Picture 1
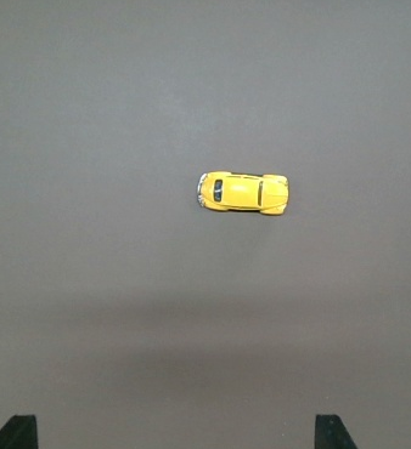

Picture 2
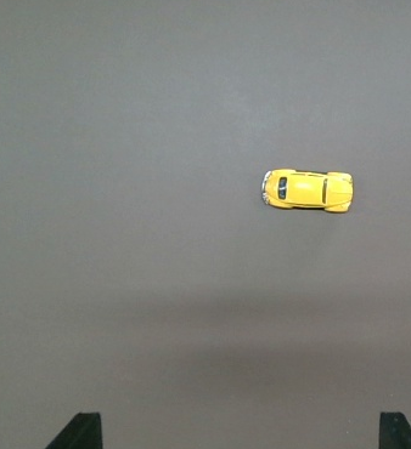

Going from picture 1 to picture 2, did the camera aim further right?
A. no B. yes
A. no
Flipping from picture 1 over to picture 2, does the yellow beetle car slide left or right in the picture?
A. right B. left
A. right
